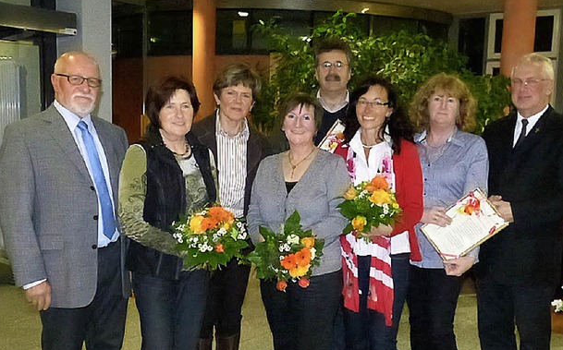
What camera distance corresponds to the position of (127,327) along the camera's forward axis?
469 centimetres

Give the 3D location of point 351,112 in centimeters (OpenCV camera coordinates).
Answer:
(38, -34, 306)

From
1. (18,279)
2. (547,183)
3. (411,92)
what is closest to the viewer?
(18,279)

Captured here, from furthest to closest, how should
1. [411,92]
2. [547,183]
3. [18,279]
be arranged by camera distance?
[411,92]
[547,183]
[18,279]

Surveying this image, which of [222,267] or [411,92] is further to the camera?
[411,92]

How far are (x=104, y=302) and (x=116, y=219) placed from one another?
430 millimetres

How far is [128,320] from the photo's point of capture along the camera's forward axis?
484 cm

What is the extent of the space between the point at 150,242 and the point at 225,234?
0.35m

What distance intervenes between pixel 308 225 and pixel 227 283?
702 mm

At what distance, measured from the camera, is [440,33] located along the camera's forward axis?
12.6 metres

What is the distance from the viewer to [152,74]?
1230cm

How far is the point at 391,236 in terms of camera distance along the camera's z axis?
290cm

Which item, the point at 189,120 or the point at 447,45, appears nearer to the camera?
the point at 189,120

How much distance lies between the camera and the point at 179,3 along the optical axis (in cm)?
1143

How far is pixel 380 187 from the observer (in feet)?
8.81

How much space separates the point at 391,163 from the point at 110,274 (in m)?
1.50

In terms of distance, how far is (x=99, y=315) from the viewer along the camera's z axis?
2.84m

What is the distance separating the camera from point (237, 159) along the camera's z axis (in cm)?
317

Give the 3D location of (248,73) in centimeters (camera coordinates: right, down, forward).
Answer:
(-19, -57, 320)

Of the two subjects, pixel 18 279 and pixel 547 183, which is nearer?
pixel 18 279

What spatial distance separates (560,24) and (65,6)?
31.9ft

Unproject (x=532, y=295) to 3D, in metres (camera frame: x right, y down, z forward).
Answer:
(1.32, 0.64, 3.02)

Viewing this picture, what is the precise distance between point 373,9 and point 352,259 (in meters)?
9.28
